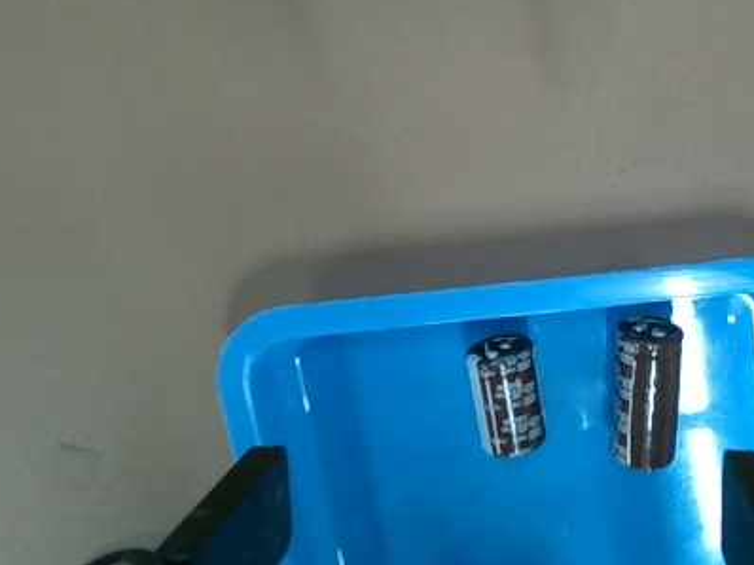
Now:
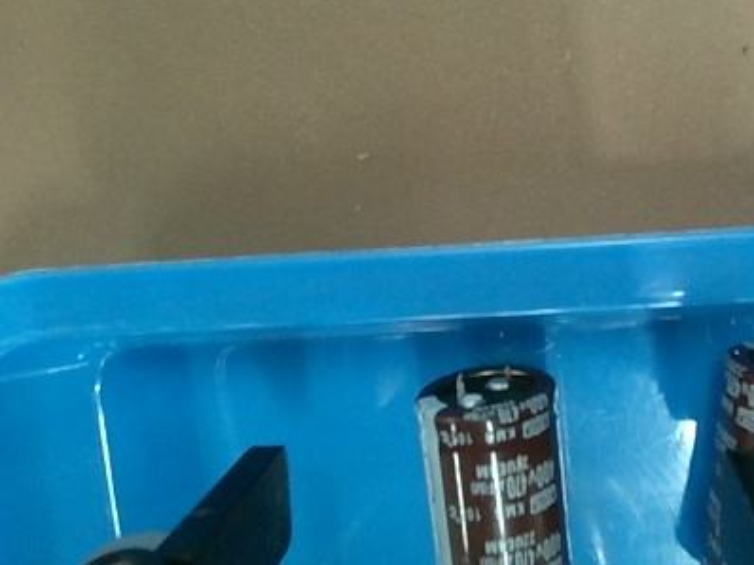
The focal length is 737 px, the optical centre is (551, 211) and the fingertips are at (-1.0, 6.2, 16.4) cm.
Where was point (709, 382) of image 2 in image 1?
[612, 338]
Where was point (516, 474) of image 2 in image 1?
[516, 388]
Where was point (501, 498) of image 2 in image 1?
[509, 399]
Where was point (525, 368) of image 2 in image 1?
[518, 336]
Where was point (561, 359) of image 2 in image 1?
[536, 330]
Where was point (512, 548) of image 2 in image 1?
[516, 422]
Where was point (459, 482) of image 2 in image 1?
[489, 393]
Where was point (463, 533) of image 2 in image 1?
[492, 416]
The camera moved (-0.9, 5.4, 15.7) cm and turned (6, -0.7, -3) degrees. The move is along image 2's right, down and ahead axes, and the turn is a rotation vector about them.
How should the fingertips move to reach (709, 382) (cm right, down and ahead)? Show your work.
In image 1: (612, 338)
Lens distortion: small
Without the rotation = (612, 338) rotated by (-6, 0.7, 3) degrees = (614, 423)
Shift in x = 614 - 709 = -95 px
Pixels from centre = 614 - 551 = 63 px
Depth = (focal length * move right - pixels from centre * move ahead) / shift = (737 * (-0.9) - 63 * 15.7) / (-95) = (-663.3 - 989.1) / (-95) = -1652.4 / (-95) = 17.4 cm
Right of the camera = (x - centre x) * depth / focal length = (709 - 551) * 17.4 / 737 = 3.7 cm
Down from the camera = (y - centre y) * depth / focal length = (382 - 211) * 17.4 / 737 = 4.0 cm
From the fingertips = (right, down, depth) - fingertips = (3.7, 4.0, 17.4) - (-1.0, 6.2, 16.4) = (4.7, -2.2, 1.0) cm
Is that point where the fingertips would close? no
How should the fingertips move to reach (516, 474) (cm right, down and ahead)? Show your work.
In image 1: (516, 388)
Lens distortion: small
Without the rotation = (516, 388) rotated by (-6, 0.7, 3) degrees = (513, 470)
Shift in y = 470 - 474 = -4 px, too small to triangulate
Estimated depth: about 14.7 cm
Right of the camera = (x - centre x) * depth / focal length = (516 - 551) * 14.7 / 737 = -0.7 cm
Down from the camera = (y - centre y) * depth / focal length = (474 - 211) * 14.7 / 737 = 5.2 cm
From the fingertips = (right, down, depth) - fingertips = (-0.7, 5.2, 14.7) - (-1.0, 6.2, 16.4) = (0.3, -1.0, -1.7) cm
Is that point where the fingertips would close? maybe
